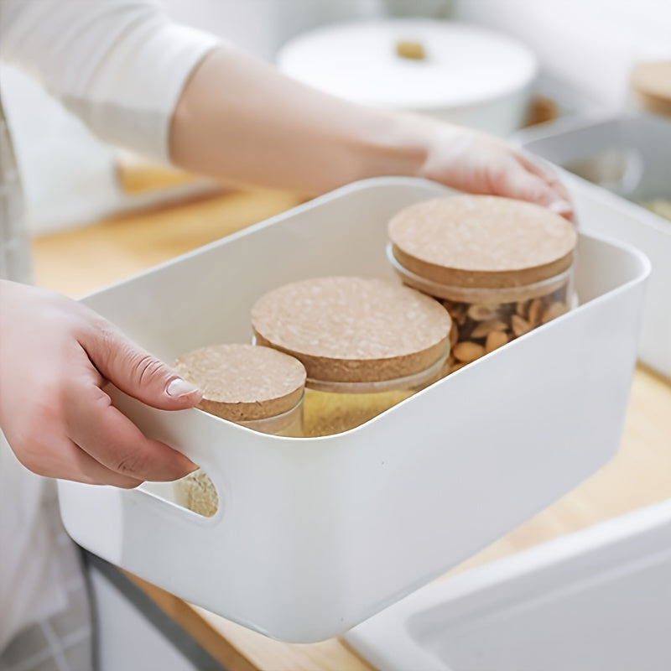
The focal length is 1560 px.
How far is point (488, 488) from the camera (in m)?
0.727
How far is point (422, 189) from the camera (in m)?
0.875
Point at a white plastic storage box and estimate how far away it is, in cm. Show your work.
Position in the image: (373, 471)
Opposite edges: (63, 517), (633, 350)
Size in the image = √((633 − 63)² + (517 − 350)²) = 594 px
Real size ≈ 26.9 cm
Distance = focal length × real size ÷ size in the image = 1560 × 26.9 ÷ 594 = 70.6 cm
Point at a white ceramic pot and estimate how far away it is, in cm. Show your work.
Position in the image: (420, 84)
Opposite edges: (279, 51), (531, 84)
Size in the image = √((531 − 279)² + (84 − 51)²) = 254 px
Real size ≈ 19.7 cm
Distance = focal length × real size ÷ size in the image = 1560 × 19.7 ÷ 254 = 121.0 cm
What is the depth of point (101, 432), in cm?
64.8
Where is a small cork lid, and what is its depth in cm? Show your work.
Position in the image: (354, 327)
Opposite edges: (252, 317), (448, 337)
Size in the image = √((448 − 252)² + (337 − 317)²) = 197 px
Real size ≈ 9.4 cm
Distance = focal length × real size ÷ size in the image = 1560 × 9.4 ÷ 197 = 74.4 cm
